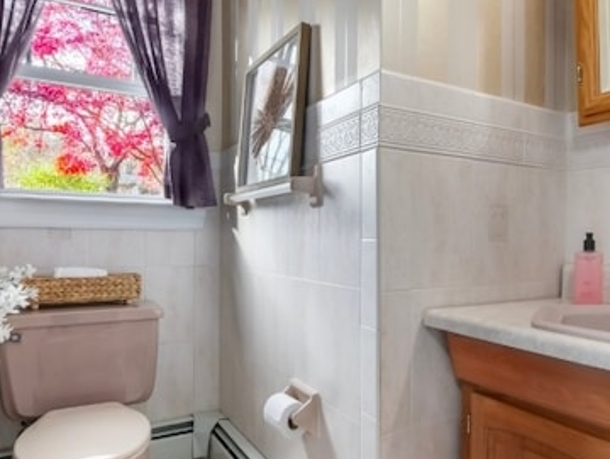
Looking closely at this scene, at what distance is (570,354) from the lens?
33.2 inches

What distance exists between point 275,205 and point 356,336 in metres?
0.65

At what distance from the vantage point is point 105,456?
1413 mm

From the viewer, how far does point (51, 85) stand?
2133mm

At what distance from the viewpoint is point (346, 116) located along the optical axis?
1.30m

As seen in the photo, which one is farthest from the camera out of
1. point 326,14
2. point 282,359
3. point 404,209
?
point 282,359

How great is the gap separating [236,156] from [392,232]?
1094mm

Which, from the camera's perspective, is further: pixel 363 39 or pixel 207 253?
pixel 207 253

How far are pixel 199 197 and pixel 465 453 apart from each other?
149 cm

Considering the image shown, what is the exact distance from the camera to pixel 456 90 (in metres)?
1.27

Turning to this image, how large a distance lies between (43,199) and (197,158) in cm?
62

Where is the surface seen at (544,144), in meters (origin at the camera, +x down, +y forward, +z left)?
(-0.27, 1.45, -0.76)

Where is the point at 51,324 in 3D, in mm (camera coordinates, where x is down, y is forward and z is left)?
(332, 1747, 877)

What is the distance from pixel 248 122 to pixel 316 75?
0.49 m

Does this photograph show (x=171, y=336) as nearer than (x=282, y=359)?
No

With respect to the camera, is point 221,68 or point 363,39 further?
point 221,68

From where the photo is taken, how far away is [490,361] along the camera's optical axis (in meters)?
1.10

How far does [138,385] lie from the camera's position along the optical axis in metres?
1.88

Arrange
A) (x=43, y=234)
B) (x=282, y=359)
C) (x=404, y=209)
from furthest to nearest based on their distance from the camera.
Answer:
(x=43, y=234) → (x=282, y=359) → (x=404, y=209)

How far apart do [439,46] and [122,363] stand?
1554mm

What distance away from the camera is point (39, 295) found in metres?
1.77

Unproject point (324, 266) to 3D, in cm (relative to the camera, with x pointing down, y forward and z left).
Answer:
(11, 142, -6)

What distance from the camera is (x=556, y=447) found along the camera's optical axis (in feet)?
3.17
